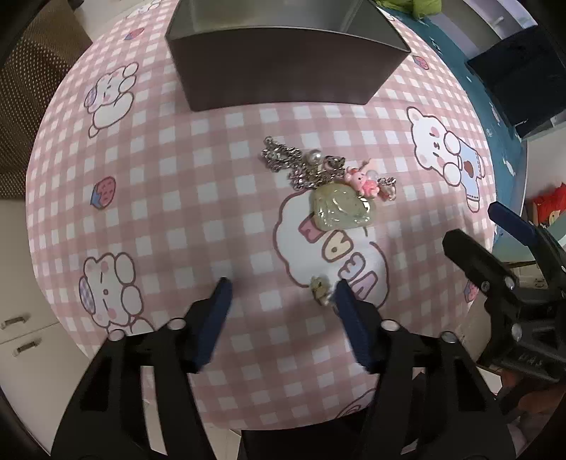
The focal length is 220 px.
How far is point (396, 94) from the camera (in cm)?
15.8
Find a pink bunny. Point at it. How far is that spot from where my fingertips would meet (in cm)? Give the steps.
Where the fingertips would meet: at (283, 284), depth ≈ 13.1 cm
Pink bunny: at (356, 179), depth ≈ 13.0 cm
Ahead = object depth − fingertip depth = 13.0 − 13.1 = -0.1 cm
Right of the fingertips ≈ 4.6 cm
Down from the fingertips ≈ -6.5 cm
Distance = √(ahead² + right² + down²) = √((-0.1)² + 4.6² + (-6.5)²) = 8.0 cm
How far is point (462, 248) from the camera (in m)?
0.09
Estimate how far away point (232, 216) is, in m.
0.13
